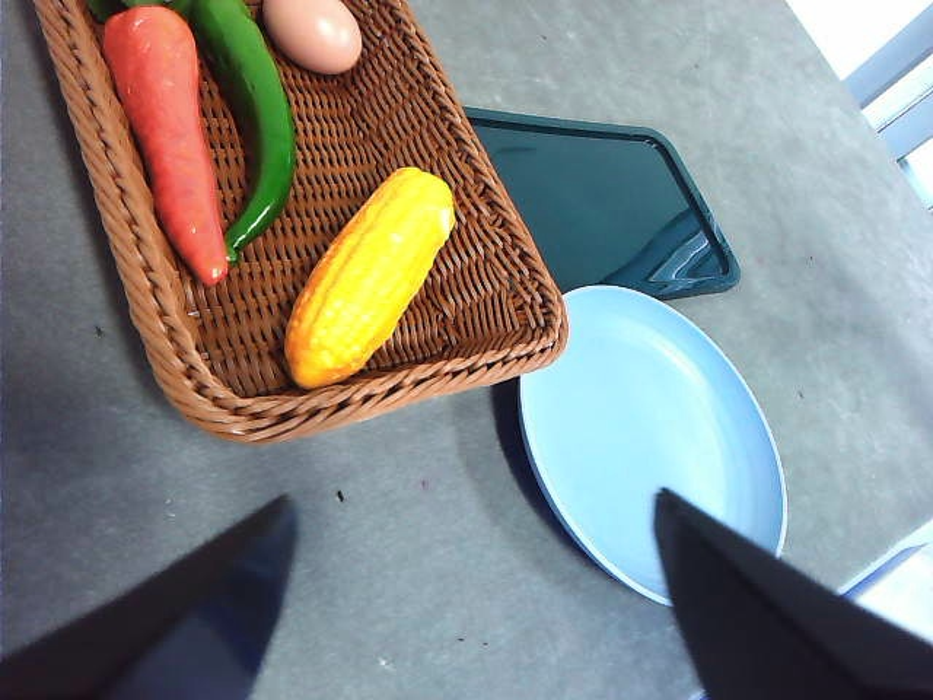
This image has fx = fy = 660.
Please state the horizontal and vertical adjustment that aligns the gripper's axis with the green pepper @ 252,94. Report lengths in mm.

Left by 115 mm and up by 75 mm.

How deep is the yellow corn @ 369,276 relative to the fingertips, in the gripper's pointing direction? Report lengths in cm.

19 cm.

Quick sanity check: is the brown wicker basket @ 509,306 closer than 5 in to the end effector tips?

No.

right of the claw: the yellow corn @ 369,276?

No.

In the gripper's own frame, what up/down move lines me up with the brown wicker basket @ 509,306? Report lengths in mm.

Down by 30 mm.

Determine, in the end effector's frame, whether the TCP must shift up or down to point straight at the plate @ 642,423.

Down.

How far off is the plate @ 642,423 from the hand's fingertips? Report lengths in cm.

32 cm.

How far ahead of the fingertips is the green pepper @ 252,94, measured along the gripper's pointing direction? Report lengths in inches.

10 in.

